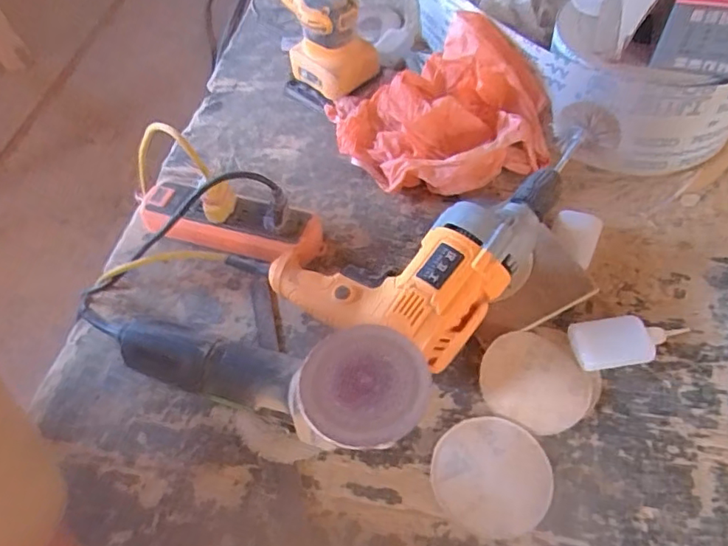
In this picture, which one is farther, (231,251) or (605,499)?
(231,251)

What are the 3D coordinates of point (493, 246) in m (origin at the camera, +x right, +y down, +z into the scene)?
(0.115, -0.023, 0.481)

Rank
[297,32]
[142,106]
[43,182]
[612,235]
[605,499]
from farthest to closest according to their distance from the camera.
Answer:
[142,106], [43,182], [297,32], [612,235], [605,499]

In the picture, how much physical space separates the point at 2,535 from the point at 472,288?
0.376 metres

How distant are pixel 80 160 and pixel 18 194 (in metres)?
0.217

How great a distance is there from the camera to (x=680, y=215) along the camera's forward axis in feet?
1.896

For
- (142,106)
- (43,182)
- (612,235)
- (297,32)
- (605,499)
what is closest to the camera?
(605,499)

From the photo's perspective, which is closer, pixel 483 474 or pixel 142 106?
pixel 483 474

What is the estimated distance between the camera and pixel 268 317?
550 mm

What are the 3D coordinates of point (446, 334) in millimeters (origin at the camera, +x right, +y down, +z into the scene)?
(71, 53, 470)

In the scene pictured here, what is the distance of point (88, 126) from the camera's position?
1.912 m

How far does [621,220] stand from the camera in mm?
581

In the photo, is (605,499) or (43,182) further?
(43,182)

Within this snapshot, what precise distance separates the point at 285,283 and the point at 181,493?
8.00 inches

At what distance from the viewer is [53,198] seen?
5.597 feet

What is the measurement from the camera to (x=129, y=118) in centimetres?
196.7

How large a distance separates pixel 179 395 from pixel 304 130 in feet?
1.224

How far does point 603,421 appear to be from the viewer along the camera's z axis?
1.522ft

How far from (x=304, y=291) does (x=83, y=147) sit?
5.415ft

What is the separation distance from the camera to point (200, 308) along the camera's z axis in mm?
560

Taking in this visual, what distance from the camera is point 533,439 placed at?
0.457m

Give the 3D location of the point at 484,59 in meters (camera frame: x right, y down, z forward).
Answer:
(0.131, -0.231, 0.589)

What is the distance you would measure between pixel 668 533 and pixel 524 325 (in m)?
0.194
